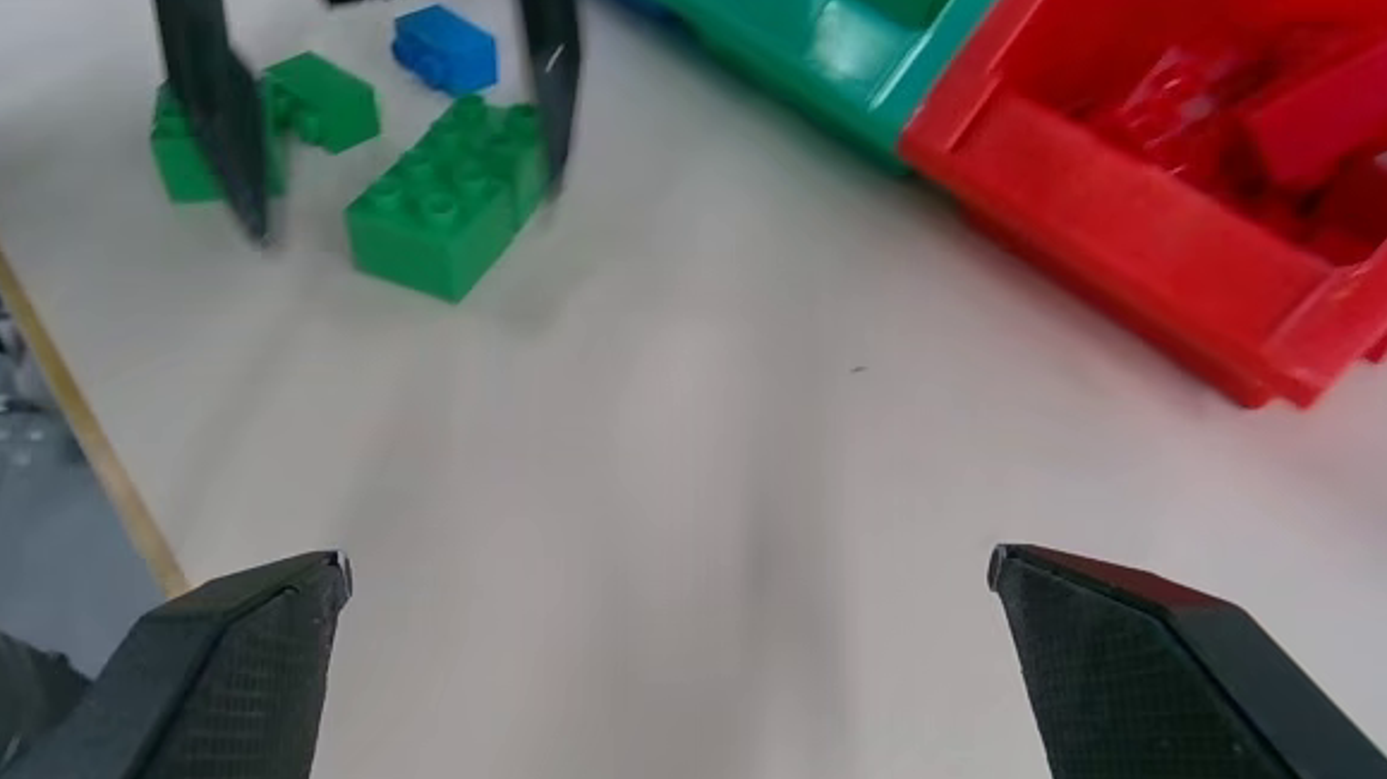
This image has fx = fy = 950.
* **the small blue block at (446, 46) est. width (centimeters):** 2.5
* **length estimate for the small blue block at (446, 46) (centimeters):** 3.6
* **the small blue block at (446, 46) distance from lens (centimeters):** 29.8
